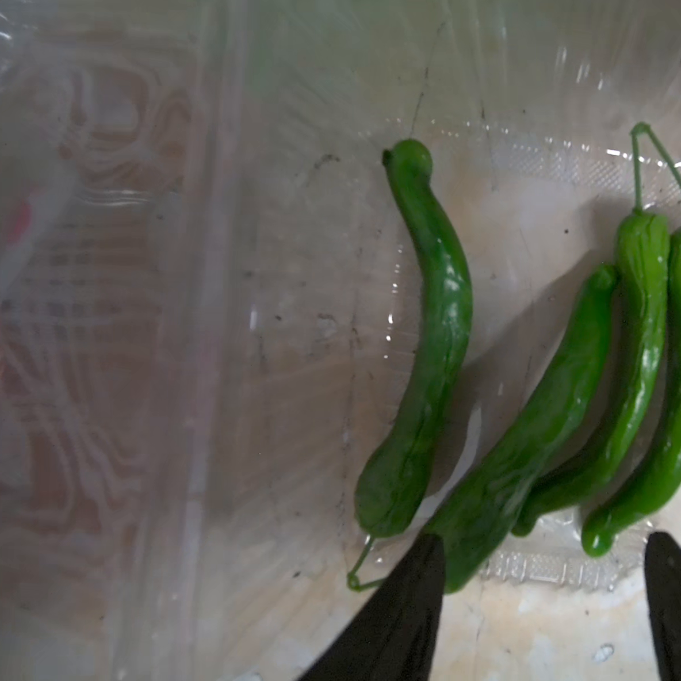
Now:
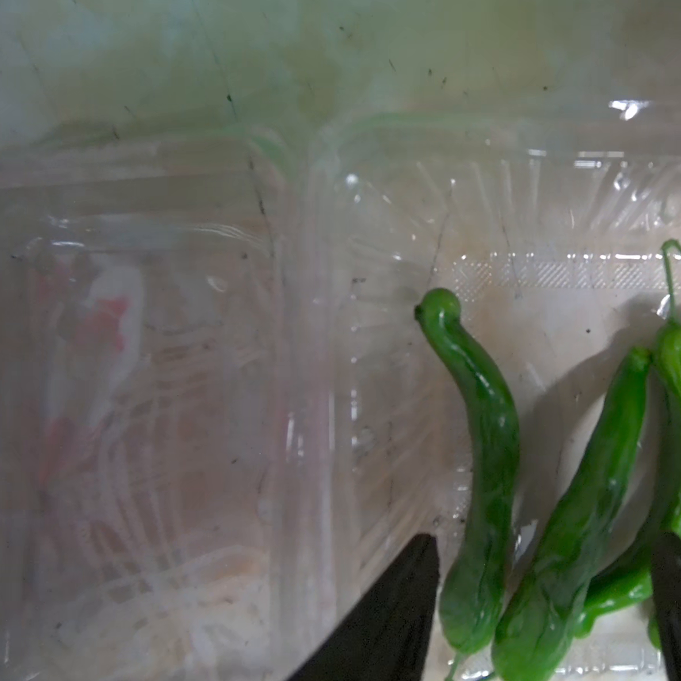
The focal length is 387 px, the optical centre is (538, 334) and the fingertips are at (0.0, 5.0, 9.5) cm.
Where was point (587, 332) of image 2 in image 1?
[565, 232]
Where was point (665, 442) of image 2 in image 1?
[622, 342]
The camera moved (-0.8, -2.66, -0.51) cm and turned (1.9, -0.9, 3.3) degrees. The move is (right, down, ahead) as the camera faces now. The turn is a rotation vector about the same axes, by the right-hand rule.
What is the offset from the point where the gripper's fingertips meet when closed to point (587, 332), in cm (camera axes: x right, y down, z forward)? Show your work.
Same point in image 1: (565, 232)
Lens distortion: small
Without the rotation = (565, 232) rotated by (-1.9, 0.9, -3.3) degrees = (565, 244)
Disparity in y = 244 - 332 = -88 px
Pixels from centre = 244 - 334 = -90 px
Depth = (focal length * move down - pixels from centre * move ahead) / disparity = (387 * (-2.66) - (-90) * (-0.51)) / (-88) = (-1029.42 - 45.9) / (-88) = -1075.32 / (-88) = 12.2 cm
Right of the camera = (x - centre x) * depth / focal length = (587 - 538) * 12.2 / 387 = 1.5 cm
Down from the camera = (y - centre y) * depth / focal length = (332 - 334) * 12.2 / 387 = -0.1 cm
Offset = (right, down, depth) - fingertips = (1.5, -0.1, 12.2) - (0.0, 5.0, 9.5) = (1.5, -5.1, 2.7) cm
Between the fingers? no
